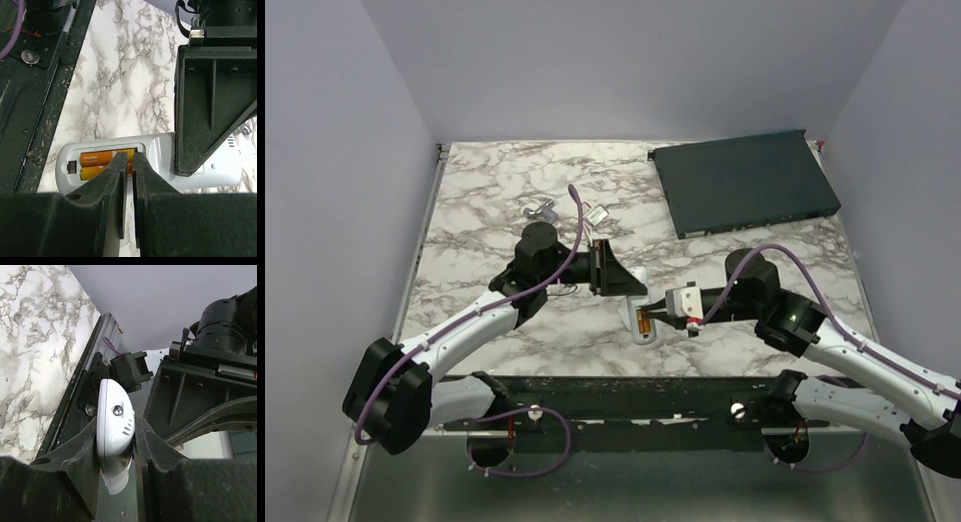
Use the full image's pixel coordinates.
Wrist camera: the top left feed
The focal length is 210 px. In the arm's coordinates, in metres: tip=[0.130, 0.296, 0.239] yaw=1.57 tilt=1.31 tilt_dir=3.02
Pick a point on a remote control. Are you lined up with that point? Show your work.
Remote control: pixel (159, 147)
Spot straight below the gripper: (74, 193)
Gap right in the image: about 0.021 m
Gap up in the image: about 0.008 m
Image right, in the arm's axes = (cos(yaw), sin(yaw)) = (cos(1.57), sin(1.57)) = (0.001, 1.000)
Image up, in the arm's axes = (-sin(yaw), cos(yaw)) = (-1.000, 0.001)
Move = gap right * image right + gap up * image up = 0.021 * (0.001, 1.000) + 0.008 * (-1.000, 0.001) = (-0.008, 0.021) m
New position = tip + move = (0.130, 0.296) + (-0.008, 0.021) = (0.122, 0.317) m
Distance to move = sqrt((-0.008)^2 + 0.021^2) = 0.022 m
Lined up (within 0.02 m)? 0.022 >= 0.02, so no
